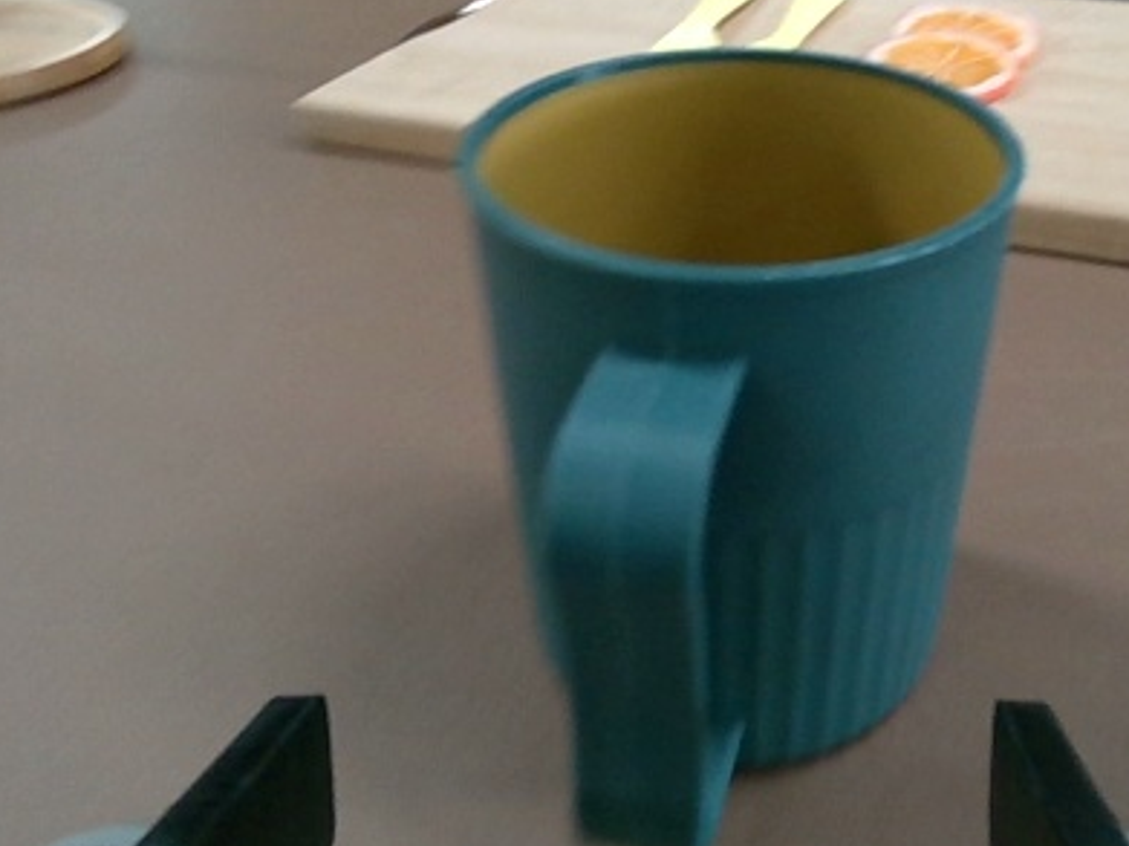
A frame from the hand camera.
I'd like to know the width of the cup located at (743, 243).
A) 118 mm
B) 69 mm
B)
Estimate the physical length of the cup located at (743, 243) from the picture.
A) 79 mm
B) 120 mm
B)
